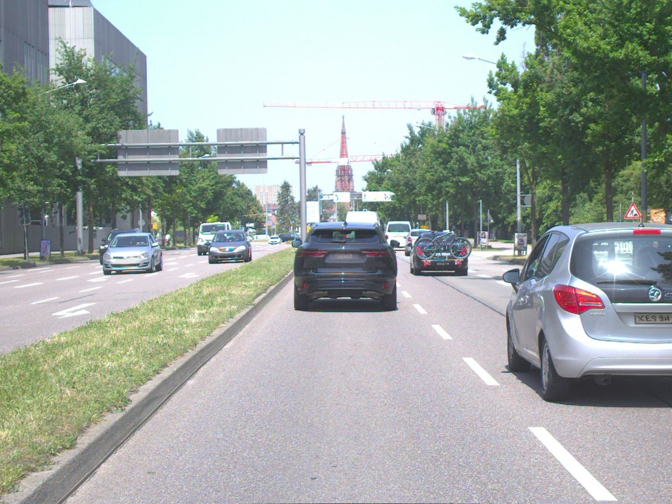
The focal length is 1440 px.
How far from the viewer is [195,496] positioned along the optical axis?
27.2ft

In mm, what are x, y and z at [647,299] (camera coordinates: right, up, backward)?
(2519, -382, -11620)

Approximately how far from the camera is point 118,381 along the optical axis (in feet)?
40.1

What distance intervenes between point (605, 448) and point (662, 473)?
1047 millimetres

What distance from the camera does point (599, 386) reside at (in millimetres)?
11710

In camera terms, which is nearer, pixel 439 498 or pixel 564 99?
pixel 439 498

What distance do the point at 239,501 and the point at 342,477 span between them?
936 millimetres

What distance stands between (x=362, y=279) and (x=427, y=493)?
17148mm

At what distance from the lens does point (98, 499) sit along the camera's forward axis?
8.17 m

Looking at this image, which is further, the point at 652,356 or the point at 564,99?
the point at 564,99

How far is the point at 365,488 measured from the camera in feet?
27.9

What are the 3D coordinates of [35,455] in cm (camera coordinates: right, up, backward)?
(-172, -115, -826)

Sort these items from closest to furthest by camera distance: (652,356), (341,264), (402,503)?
(402,503) < (652,356) < (341,264)

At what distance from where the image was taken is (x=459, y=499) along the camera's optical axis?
325 inches

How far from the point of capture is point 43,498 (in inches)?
288

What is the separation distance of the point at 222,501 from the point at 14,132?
61.8 metres

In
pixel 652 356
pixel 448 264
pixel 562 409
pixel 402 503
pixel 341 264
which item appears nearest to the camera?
pixel 402 503

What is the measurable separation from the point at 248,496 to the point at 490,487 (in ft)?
4.78

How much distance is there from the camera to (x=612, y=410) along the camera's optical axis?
1229 cm

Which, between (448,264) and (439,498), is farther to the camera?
(448,264)

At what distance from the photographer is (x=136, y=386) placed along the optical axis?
38.9 ft

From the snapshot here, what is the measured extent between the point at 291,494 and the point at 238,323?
40.4ft

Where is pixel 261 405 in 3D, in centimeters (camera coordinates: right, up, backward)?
(-65, -133, -1251)
